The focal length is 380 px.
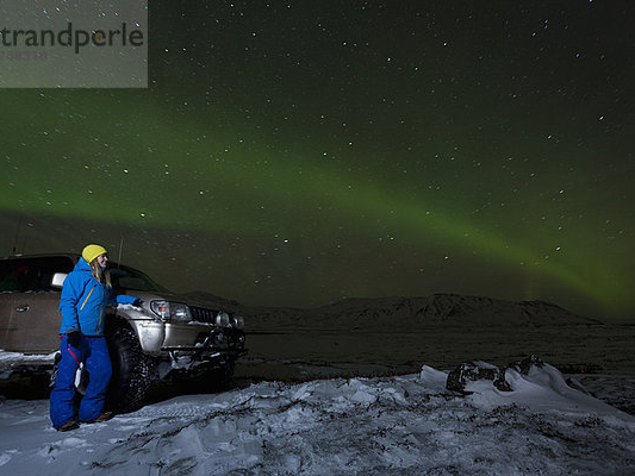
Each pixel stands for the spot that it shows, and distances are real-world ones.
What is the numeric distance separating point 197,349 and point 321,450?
232cm

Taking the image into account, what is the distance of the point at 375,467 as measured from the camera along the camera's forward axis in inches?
89.2

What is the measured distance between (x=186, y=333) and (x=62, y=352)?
1.19 meters

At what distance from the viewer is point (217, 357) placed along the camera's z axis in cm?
462

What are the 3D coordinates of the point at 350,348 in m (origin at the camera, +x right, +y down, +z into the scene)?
(1.79, 5.87, 20.07)

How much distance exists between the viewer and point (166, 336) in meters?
4.18

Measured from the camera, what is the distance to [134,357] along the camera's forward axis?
3.99 m

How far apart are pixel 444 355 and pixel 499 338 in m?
13.8

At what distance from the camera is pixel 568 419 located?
3.01 meters

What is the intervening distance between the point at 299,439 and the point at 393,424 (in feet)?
2.68

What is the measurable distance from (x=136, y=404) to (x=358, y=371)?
22.6 ft

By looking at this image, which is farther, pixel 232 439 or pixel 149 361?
pixel 149 361

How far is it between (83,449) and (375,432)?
2197mm

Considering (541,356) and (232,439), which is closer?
(232,439)

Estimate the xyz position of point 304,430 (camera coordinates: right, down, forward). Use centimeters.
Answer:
(-10, 155, 304)

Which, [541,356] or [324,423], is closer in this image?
[324,423]

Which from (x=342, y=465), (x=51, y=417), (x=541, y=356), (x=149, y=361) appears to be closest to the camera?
(x=342, y=465)

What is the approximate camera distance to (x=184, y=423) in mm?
3429

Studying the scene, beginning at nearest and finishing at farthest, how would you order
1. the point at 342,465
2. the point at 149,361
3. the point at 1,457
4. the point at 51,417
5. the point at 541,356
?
the point at 342,465
the point at 1,457
the point at 51,417
the point at 149,361
the point at 541,356

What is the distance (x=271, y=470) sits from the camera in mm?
2282

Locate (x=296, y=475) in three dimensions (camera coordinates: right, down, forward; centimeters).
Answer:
(-12, 139, 221)

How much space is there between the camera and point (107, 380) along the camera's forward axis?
11.9ft

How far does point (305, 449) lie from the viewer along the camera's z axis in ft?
8.49
